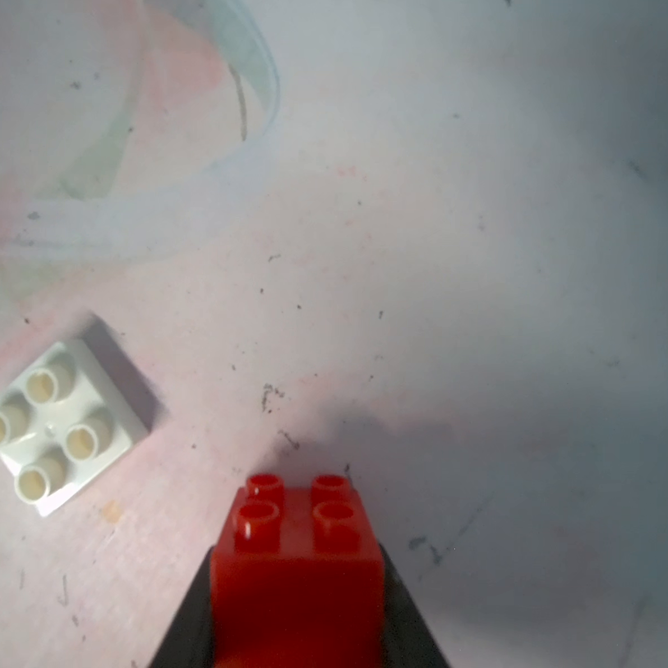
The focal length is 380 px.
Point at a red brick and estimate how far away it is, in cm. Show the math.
Position in the image: (299, 554)
Edge pixels: (211, 570), (383, 570)
Size in the image = 383 - 211 = 172 px
Actual size ~ 3.1 cm
Depth = focal length * actual size / size in the image = 380 * 3.1 / 172 = 6.8 cm
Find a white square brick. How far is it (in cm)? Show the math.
Position in the image: (60, 420)
Edge pixels: (5, 465), (112, 382)
Size in the image = sqrt((112 - 5)**2 + (465 - 382)**2) = 135 px
Actual size ~ 3.7 cm
Depth = focal length * actual size / size in the image = 380 * 3.7 / 135 = 10.4 cm
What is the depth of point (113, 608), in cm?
10.8
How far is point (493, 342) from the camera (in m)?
0.10
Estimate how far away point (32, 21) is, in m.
0.10
